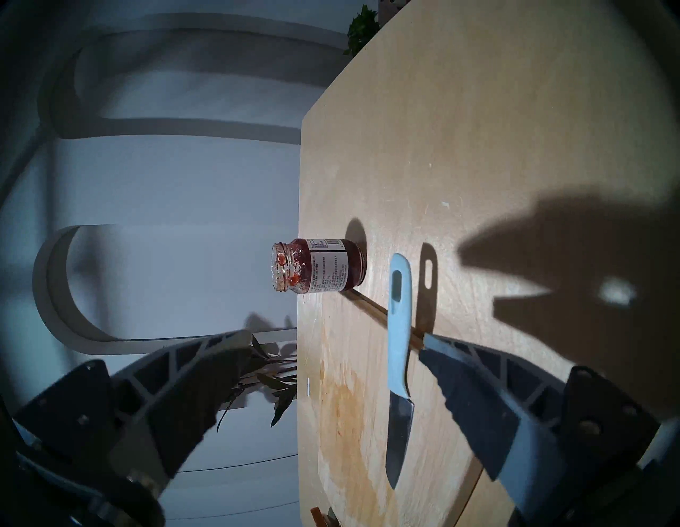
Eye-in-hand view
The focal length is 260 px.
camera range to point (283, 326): 194 centimetres
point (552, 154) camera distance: 10 centimetres
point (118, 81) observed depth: 126 centimetres
